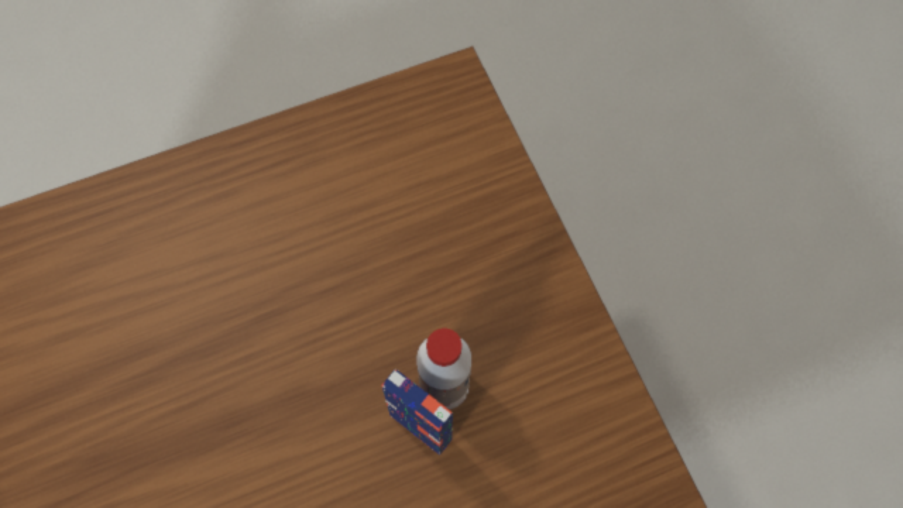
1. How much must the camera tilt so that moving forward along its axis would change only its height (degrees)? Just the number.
23
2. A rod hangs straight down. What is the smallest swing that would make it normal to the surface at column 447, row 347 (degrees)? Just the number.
0
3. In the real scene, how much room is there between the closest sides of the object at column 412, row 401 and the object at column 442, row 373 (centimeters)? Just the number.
1.3
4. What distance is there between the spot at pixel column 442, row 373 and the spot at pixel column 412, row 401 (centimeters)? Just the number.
3.7
